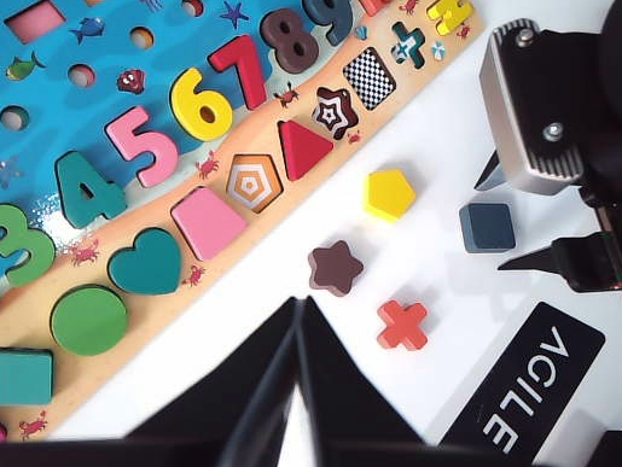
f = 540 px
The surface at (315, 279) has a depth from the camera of 322 mm.
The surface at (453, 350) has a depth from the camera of 346 mm.
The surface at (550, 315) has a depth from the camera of 413 mm.
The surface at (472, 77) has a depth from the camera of 409 mm.
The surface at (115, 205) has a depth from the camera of 284 mm.
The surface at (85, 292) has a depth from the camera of 277 mm.
